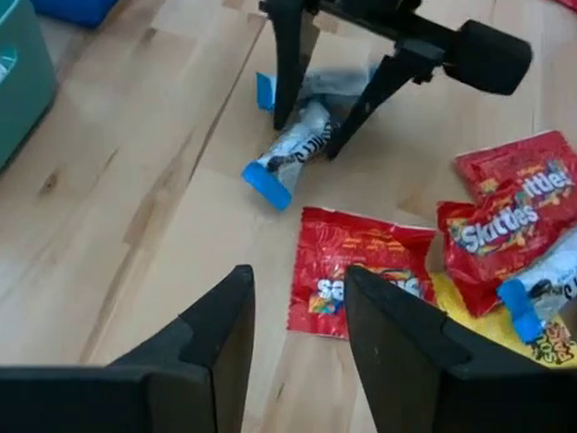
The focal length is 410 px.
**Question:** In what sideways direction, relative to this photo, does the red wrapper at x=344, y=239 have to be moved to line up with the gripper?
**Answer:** left

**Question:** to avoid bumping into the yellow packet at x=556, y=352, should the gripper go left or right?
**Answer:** left

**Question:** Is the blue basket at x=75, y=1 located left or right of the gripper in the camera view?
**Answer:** left

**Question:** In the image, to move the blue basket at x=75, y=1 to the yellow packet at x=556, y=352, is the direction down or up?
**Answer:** down

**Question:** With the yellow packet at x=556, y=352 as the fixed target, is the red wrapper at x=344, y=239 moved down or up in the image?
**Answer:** down

